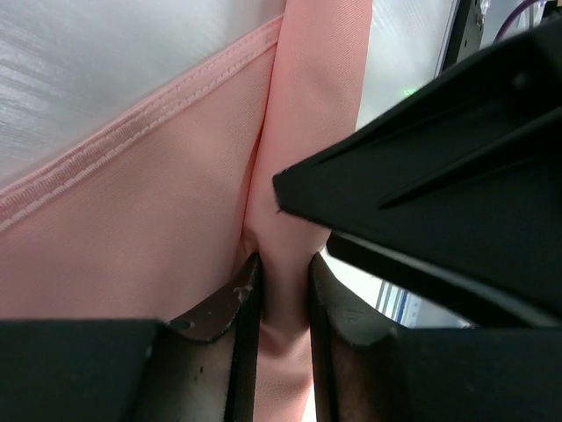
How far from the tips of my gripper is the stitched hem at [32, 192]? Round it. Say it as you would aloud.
Nine centimetres
